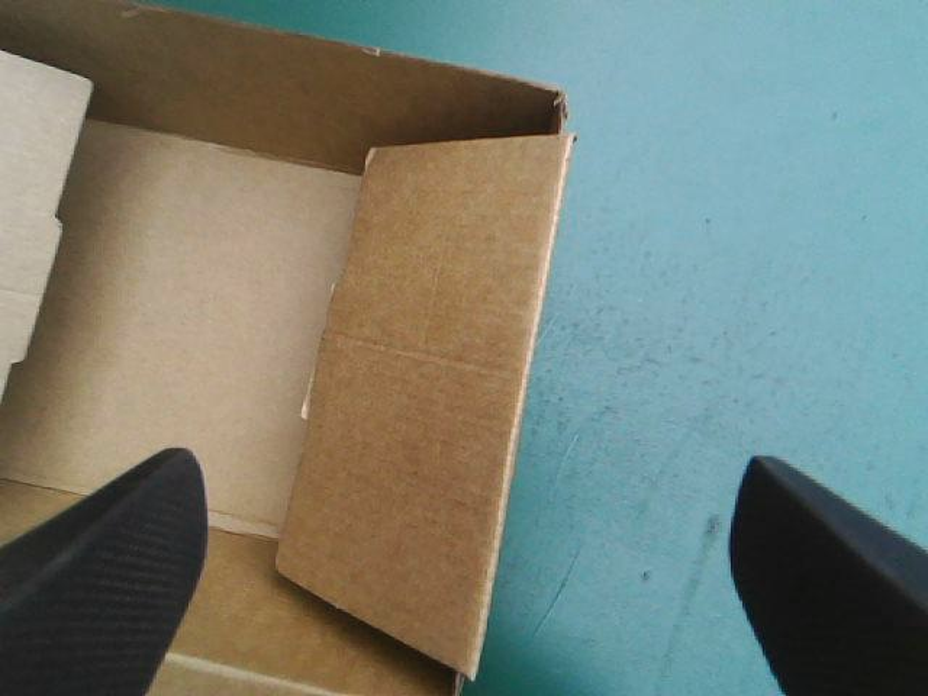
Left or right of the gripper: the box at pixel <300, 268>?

left

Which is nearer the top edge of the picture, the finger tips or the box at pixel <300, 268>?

the box at pixel <300, 268>

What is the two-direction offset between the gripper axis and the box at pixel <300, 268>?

left by 8.0 centimetres and down by 2.8 centimetres

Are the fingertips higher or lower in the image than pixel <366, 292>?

lower

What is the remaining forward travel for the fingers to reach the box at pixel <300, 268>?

22.6 centimetres

